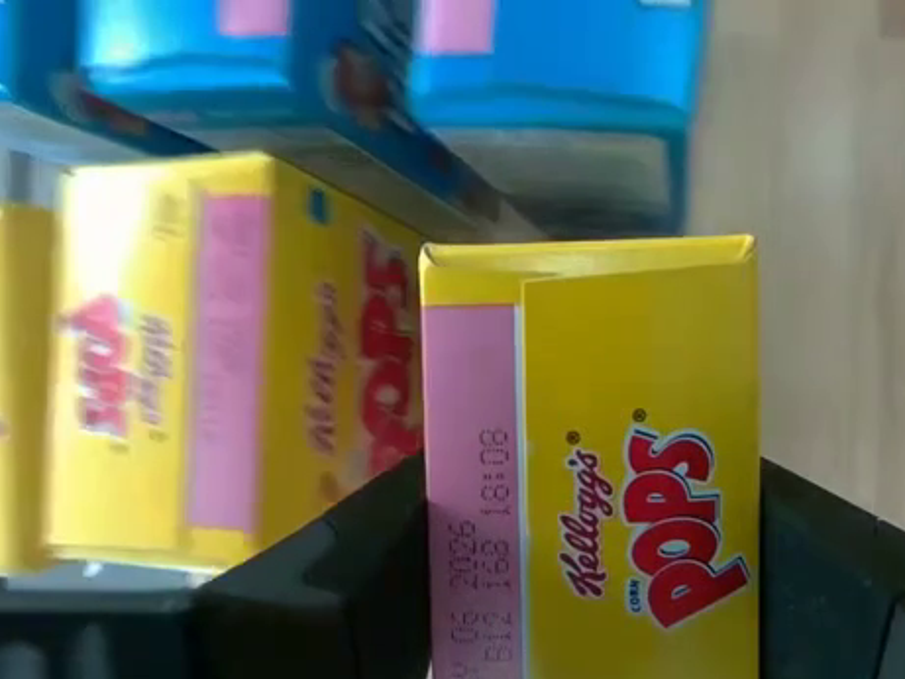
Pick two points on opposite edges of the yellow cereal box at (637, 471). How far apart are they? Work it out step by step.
Real size ≈ 4.0 cm
Endpoints: (428, 475), (758, 470)
Apparent size = √((758 - 428)² + (475 - 470)²) = 330 px
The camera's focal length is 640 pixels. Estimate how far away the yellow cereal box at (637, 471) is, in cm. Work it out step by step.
Depth = focal length × real size / apparent size = 640 × 4.0 / 330 = 7.8 cm
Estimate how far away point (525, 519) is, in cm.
7.7
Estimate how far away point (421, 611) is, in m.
0.078
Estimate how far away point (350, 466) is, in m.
0.127
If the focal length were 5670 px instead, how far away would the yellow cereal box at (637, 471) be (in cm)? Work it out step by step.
Depth = focal length × real size / apparent size = 5670 × 4.0 / 330 = 68.7 cm
